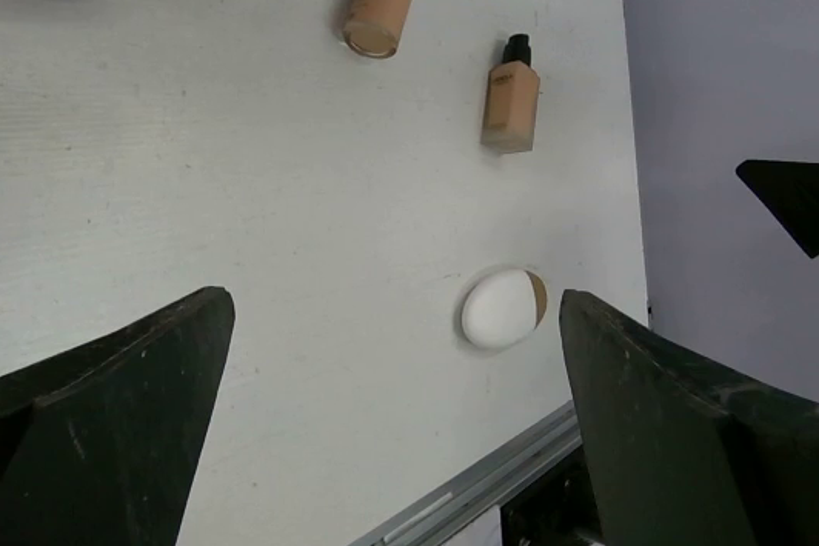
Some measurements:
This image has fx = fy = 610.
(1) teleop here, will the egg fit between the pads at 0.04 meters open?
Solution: No.
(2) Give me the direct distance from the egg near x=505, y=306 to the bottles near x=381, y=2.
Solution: Approx. 0.255 meters.
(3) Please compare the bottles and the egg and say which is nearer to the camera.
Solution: The bottles.
